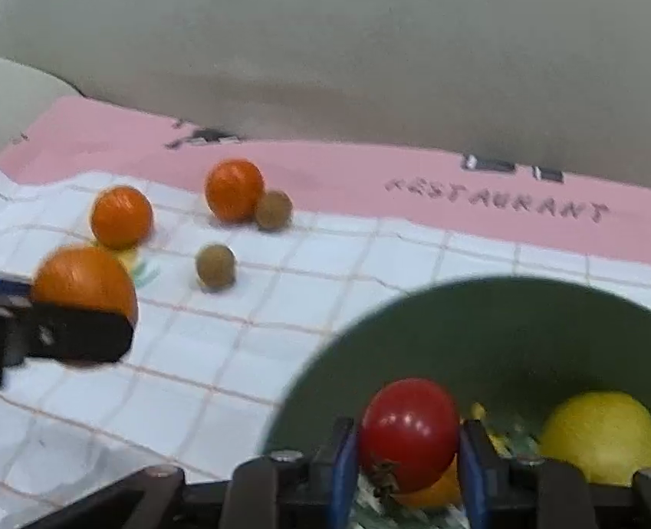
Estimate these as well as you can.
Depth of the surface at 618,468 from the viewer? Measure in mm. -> ~185 mm
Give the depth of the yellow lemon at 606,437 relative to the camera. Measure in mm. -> ~194 mm
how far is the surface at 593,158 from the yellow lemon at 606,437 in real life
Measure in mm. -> ~318 mm
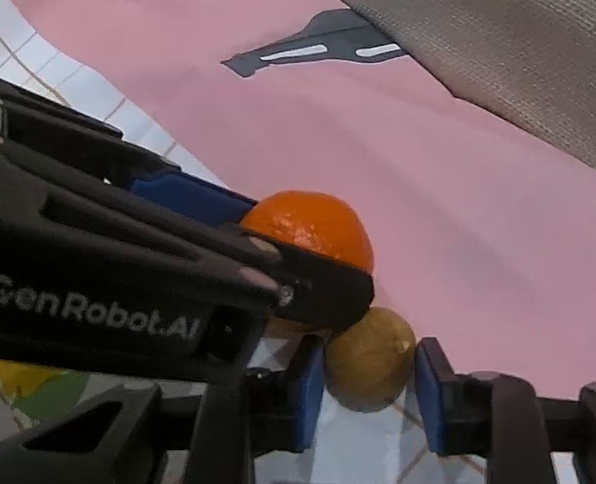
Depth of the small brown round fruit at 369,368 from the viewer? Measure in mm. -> ~137 mm
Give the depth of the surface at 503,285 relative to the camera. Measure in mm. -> ~180 mm
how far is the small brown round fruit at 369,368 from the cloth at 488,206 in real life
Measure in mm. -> ~91 mm
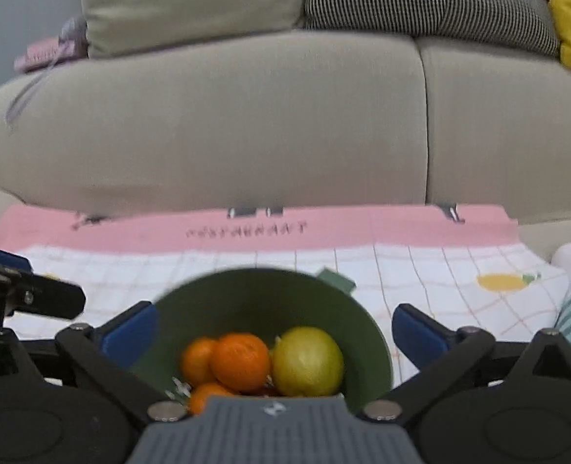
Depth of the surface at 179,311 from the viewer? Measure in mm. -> ~297 mm
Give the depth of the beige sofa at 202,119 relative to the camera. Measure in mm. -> ~548 mm
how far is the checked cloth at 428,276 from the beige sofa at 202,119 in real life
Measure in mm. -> ~401 mm
